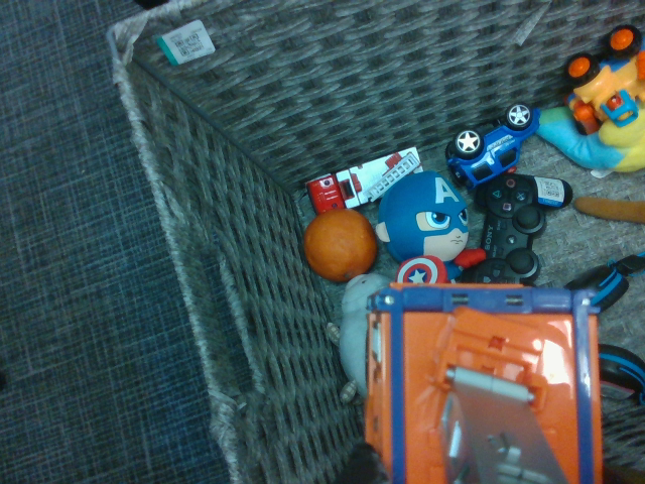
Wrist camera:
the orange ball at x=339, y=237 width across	0.04m.
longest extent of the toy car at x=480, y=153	0.06m.
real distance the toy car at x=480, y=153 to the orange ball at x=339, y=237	0.09m.
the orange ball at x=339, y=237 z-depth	0.35m.
